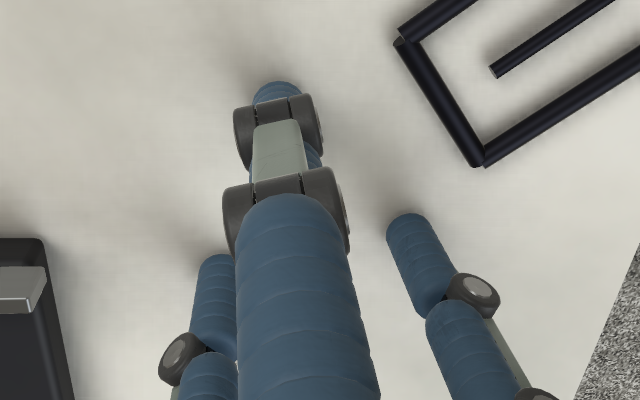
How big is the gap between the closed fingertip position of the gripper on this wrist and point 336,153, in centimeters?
2.5

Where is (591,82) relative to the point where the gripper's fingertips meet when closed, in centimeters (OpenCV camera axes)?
(8.5, -4.3, -0.4)

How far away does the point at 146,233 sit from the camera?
0.611ft

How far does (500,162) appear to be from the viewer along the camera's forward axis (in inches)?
7.40

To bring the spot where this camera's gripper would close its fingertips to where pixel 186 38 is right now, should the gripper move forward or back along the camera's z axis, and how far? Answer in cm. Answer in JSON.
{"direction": "back", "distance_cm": 1.9}

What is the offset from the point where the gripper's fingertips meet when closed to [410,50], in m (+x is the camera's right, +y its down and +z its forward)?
(0.029, -0.049, -0.017)

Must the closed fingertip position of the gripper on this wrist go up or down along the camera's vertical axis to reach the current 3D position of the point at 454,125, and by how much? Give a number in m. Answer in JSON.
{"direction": "up", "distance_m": 0.030}

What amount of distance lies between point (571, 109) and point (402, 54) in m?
0.056

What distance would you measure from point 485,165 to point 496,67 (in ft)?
0.103

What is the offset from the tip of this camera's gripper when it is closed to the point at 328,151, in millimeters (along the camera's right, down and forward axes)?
(7, -23, 3)

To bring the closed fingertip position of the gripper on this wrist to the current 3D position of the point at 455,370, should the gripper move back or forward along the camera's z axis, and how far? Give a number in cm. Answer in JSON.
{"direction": "back", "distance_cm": 3.8}

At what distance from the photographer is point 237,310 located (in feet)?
0.239

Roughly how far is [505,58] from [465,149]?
0.029 m

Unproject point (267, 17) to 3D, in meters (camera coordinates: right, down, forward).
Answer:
(-0.014, -0.050, 0.156)

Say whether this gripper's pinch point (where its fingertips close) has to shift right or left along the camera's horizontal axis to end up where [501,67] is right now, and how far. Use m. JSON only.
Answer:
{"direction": "right", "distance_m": 0.056}

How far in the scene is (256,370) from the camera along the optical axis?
6.1 cm

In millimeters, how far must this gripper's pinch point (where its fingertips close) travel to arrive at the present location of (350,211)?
21

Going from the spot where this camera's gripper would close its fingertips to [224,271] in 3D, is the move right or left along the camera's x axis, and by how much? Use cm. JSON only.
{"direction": "left", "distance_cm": 2.6}

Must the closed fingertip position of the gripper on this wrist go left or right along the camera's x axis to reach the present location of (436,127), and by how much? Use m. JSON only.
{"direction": "right", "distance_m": 0.040}

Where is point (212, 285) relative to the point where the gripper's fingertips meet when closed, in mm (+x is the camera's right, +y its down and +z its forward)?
(-29, 18, 2)
